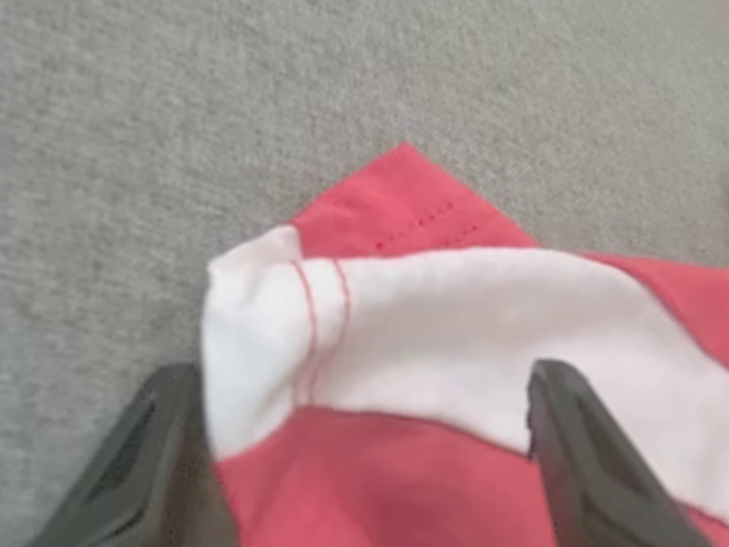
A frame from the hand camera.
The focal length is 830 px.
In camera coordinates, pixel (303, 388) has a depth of 4.2 inches.
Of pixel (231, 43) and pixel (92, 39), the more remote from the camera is pixel (231, 43).
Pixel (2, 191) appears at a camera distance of 3.8 inches.
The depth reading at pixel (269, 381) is 4.0 inches.
